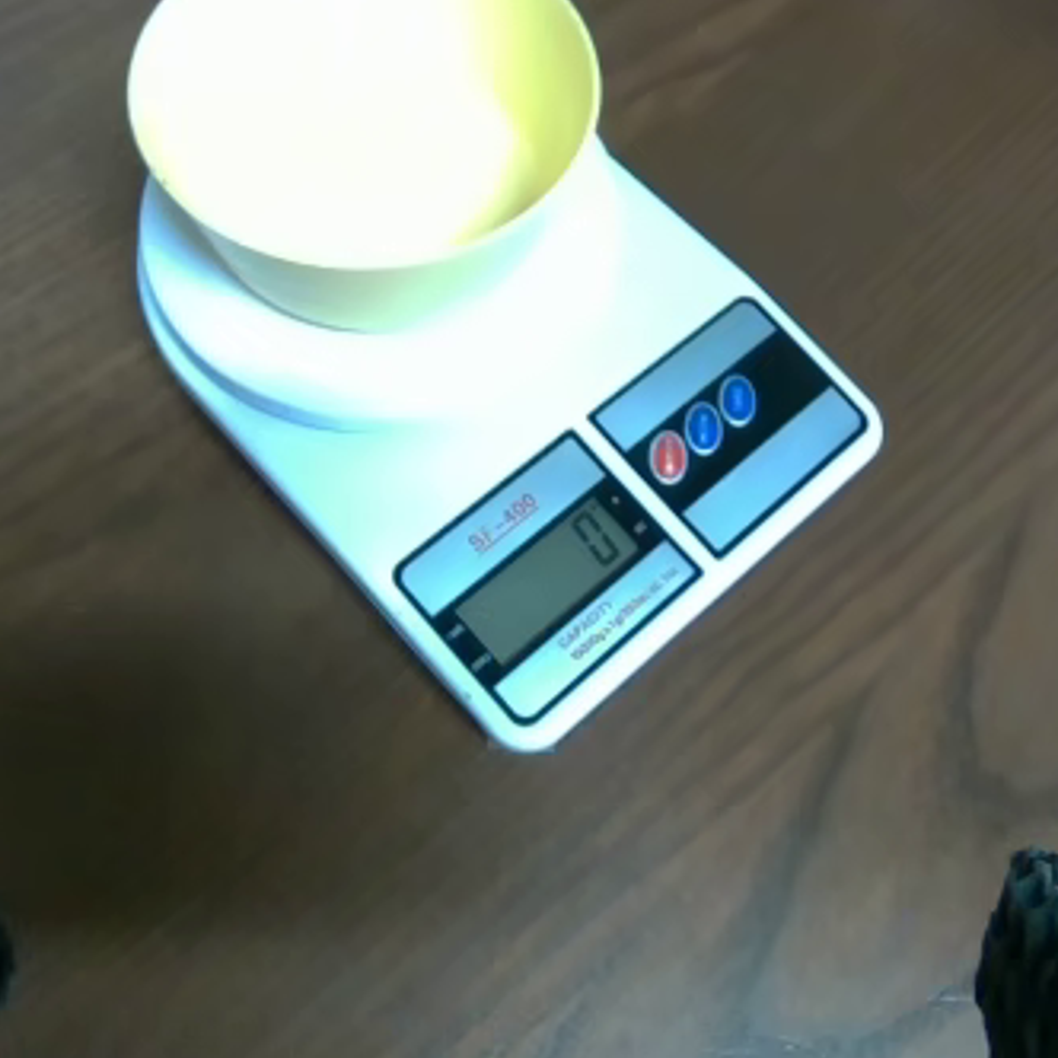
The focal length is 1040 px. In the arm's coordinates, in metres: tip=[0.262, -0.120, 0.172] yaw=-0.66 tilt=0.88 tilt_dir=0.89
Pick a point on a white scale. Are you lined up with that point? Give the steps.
White scale: pixel (546, 457)
Spot straight below the gripper: (479, 995)
Offset right in the picture ≈ 0.017 m
Offset up in the picture ≈ 0.140 m
Picture right, in the arm's axes = (cos(yaw), sin(yaw)) = (cos(-0.66), sin(-0.66)) = (0.790, -0.613)
Picture up, in the arm's axes = (-sin(yaw), cos(yaw)) = (0.613, 0.790)
Move = offset right × picture right + offset up × picture up = 0.017 × (0.790, -0.613) + 0.140 × (0.613, 0.790) = (0.099, 0.100) m
New position = tip + move = (0.262, -0.120) + (0.099, 0.100) = (0.361, -0.020) m
Length of the move = √(0.099² + 0.100²) = 0.141 m
Lined up (within 0.02 m)? 0.141 ≥ 0.02, so no
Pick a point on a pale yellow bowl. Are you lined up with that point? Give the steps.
Pale yellow bowl: pixel (361, 119)
Spot straight below the gripper: (479, 995)
Offset right in the picture ≈ -0.038 m
Offset up in the picture ≈ 0.233 m
Picture right, in the arm's axes = (cos(yaw), sin(yaw)) = (cos(-0.66), sin(-0.66)) = (0.790, -0.613)
Picture up, in the arm's axes = (-sin(yaw), cos(yaw)) = (0.613, 0.790)
Move = offset right × picture right + offset up × picture up = -0.038 × (0.790, -0.613) + 0.233 × (0.613, 0.790) = (0.113, 0.207) m
New position = tip + move = (0.262, -0.120) + (0.113, 0.207) = (0.375, 0.087) m
Length of the move = √(0.113² + 0.207²) = 0.236 m
Lined up (within 0.02 m)? 0.236 ≥ 0.02, so no
